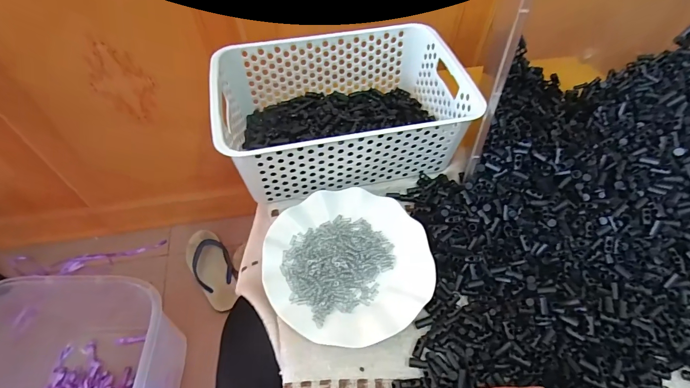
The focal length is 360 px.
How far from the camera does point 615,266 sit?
0.392 metres

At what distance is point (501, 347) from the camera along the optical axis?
35.6 cm

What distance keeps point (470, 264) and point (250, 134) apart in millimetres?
335

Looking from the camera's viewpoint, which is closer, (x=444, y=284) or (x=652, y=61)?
(x=444, y=284)

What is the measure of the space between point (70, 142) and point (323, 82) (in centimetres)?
55.0

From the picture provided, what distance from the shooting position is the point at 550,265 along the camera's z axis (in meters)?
0.405

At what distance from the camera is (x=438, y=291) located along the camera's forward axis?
398 millimetres

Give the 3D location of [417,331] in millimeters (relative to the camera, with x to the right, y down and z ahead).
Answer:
(75, 143, 376)

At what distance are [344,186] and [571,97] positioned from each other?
0.334 metres

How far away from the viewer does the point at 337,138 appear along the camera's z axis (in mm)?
394

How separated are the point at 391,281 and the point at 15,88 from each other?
0.673 metres

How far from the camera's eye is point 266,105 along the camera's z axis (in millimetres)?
553

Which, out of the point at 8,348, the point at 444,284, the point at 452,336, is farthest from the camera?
the point at 8,348

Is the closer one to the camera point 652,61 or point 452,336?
point 452,336

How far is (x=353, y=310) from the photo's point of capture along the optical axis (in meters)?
0.384

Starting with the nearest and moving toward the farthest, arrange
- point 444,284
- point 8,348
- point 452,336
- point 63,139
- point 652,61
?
point 452,336
point 444,284
point 652,61
point 63,139
point 8,348

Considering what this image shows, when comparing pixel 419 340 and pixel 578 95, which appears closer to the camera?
pixel 419 340

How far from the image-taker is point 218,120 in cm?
39.9

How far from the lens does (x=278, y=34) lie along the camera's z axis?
2.057 ft

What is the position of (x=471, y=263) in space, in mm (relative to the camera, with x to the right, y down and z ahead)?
(140, 77, 402)

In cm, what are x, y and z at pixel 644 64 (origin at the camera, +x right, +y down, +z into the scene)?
(37.7, -16.4, 45.6)

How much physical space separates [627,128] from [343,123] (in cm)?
34.0

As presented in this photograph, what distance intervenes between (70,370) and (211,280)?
13.00 inches
